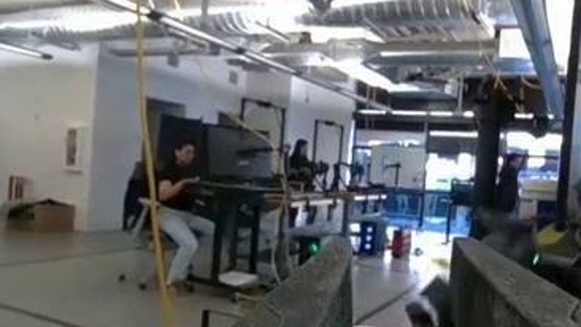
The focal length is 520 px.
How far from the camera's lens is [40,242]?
5467 millimetres

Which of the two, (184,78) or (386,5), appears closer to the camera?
(386,5)

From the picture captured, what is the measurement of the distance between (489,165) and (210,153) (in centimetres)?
323.7

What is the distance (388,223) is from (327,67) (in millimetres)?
1703

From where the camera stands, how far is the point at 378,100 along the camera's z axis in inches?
203.74

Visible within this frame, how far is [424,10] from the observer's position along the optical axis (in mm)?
3807

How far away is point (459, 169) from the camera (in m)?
4.762

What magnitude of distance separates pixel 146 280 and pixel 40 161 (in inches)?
101.18

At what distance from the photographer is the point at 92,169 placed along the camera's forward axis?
19.577ft

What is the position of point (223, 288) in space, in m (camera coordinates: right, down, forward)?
(-0.509, 0.966, 4.055)

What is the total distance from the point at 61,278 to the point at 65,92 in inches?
101.08

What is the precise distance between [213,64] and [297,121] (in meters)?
1.124

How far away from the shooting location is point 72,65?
19.984 feet

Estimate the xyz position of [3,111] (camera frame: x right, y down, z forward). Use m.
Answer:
(-3.195, -0.577, 6.241)

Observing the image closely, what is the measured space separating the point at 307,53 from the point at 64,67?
283.0 cm

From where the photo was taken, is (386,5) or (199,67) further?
(199,67)

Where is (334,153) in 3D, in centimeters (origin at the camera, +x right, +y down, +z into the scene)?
(46.1, -10.6, 526.9)

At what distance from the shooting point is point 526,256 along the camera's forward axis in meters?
0.505

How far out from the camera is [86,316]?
3465 millimetres

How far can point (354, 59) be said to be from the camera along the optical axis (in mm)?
5026
